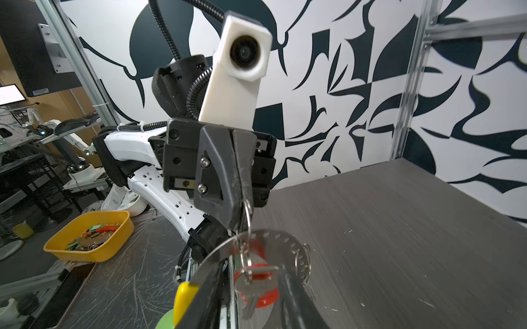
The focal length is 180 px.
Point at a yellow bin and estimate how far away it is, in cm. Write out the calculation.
Pixel: (101, 254)
Edges: (50, 237), (130, 235)
Span in the image = √((130 - 50)² + (237 - 235)²) = 80 px
Real span ≈ 25.6 cm
Depth = focal length · real span / span in the image = 180 · 25.6 / 80 = 57.6 cm
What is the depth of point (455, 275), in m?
0.388
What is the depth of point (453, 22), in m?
0.528
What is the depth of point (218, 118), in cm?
16.5
